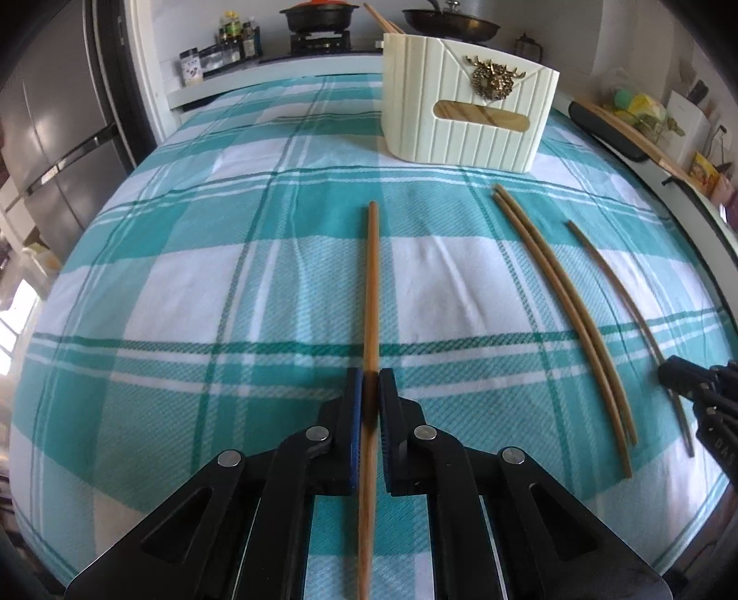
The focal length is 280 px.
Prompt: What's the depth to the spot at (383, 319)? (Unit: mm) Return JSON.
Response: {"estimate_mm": 145}

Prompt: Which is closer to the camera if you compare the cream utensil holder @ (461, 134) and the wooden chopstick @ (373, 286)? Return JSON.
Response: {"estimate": "wooden chopstick"}

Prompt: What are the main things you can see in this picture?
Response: There are wooden sticks, a cream container, a checked cloth, black grippers, pans, a stove and a metallic fridge.

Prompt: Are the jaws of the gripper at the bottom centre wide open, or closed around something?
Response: Closed around something

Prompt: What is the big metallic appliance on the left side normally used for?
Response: It is normally used for keeping food and drinks cold.

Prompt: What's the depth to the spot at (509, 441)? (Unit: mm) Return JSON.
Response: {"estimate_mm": 107}

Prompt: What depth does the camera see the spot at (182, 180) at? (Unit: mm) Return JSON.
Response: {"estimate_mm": 240}

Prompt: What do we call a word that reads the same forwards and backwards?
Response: A word that reads the same both ways is called a palindrome.

